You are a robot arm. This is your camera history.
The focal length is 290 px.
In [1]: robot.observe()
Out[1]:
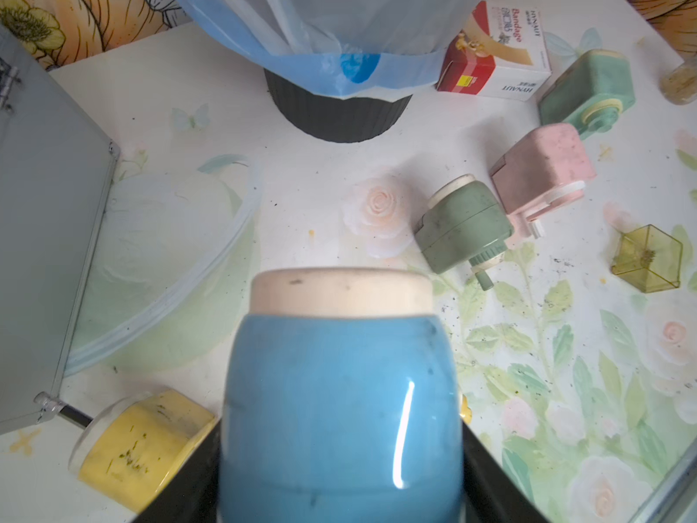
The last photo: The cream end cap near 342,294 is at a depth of 6.5cm.
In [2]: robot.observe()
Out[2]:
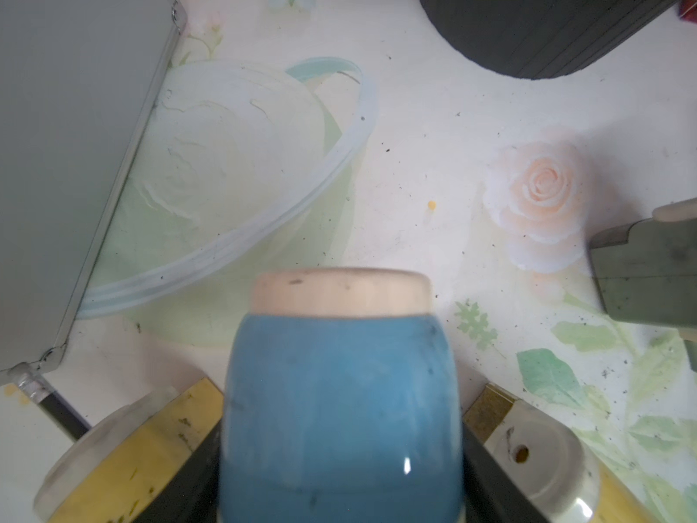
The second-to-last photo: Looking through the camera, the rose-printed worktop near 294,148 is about 34.4cm away.
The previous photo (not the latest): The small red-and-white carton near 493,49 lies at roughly 36.5cm from the camera.
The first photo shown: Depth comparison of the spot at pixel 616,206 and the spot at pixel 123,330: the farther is the spot at pixel 616,206.
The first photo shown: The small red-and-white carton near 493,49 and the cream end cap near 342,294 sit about 43.5cm from each other.
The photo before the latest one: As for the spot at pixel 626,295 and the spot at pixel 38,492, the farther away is the spot at pixel 626,295.
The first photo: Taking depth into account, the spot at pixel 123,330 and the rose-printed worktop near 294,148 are 24.8cm apart.
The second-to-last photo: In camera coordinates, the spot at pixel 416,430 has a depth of 6.2cm.
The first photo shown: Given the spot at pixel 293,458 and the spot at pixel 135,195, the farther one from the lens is the spot at pixel 135,195.
